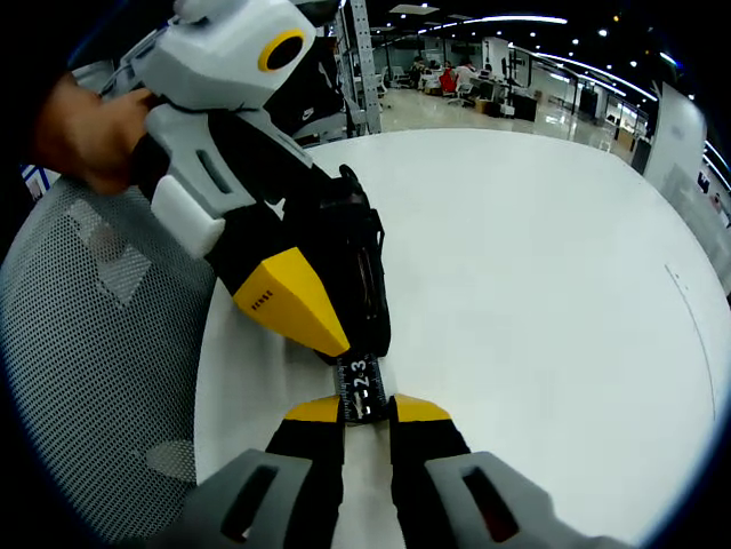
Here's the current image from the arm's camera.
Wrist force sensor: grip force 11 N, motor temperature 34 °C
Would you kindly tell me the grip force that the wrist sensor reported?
11 N
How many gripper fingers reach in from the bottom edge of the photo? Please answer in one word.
Two
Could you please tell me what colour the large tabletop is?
The tabletop is white.
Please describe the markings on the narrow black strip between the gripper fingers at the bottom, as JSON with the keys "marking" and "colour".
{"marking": "numbers and ruler lines", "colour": "white"}
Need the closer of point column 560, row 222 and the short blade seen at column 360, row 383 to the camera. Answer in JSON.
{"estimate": "short blade seen at column 360, row 383"}
